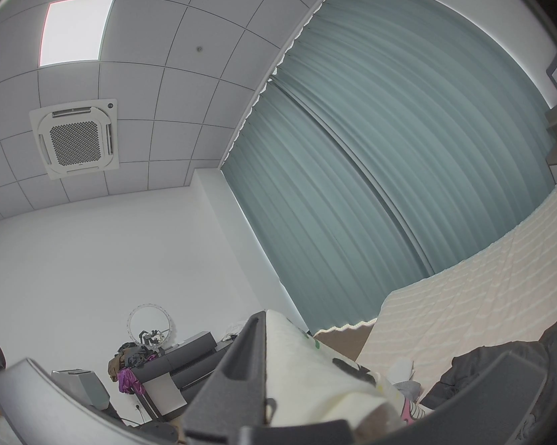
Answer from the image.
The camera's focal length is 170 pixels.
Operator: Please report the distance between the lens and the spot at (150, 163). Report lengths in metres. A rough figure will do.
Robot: around 1.86 m
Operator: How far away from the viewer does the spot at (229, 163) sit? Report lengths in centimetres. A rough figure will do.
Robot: around 258 cm
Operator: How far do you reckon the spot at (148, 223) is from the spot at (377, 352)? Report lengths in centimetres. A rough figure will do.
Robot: around 265 cm
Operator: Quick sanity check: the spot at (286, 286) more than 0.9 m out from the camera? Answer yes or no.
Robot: yes
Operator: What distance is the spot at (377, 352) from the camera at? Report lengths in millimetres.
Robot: around 616 mm
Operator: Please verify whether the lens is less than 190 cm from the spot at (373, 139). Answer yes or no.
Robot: yes
